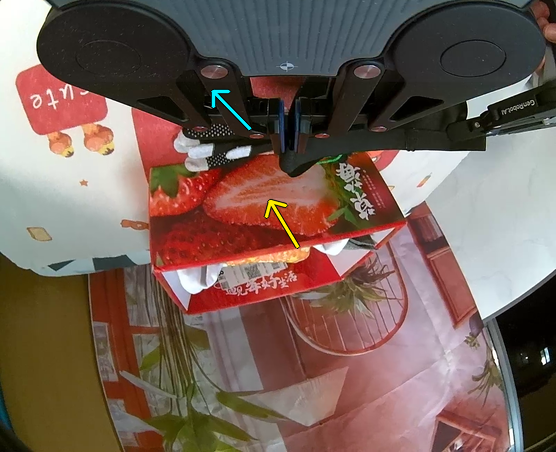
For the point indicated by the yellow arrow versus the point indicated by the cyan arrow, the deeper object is the point indicated by the yellow arrow.
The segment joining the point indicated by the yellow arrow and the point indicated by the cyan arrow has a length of 21.8 centimeters.
